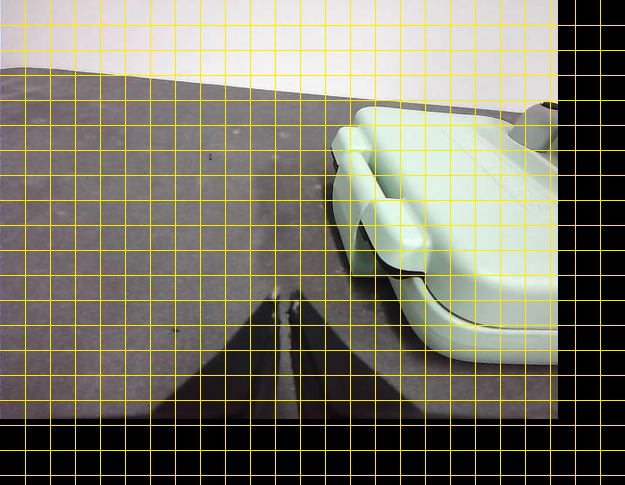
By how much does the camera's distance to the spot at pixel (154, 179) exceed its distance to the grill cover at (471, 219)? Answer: 6.3 inches.
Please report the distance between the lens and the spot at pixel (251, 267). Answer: 12.1 inches.
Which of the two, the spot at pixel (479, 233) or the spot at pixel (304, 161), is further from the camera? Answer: The spot at pixel (304, 161).
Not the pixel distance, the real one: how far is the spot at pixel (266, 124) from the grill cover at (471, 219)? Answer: 14.6 inches.
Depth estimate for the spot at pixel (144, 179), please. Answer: 15.5 inches.
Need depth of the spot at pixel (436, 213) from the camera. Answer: 9.4 inches.
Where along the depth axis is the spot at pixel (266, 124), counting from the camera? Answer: 21.8 inches.
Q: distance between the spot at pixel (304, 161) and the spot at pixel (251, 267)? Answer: 7.9 inches.
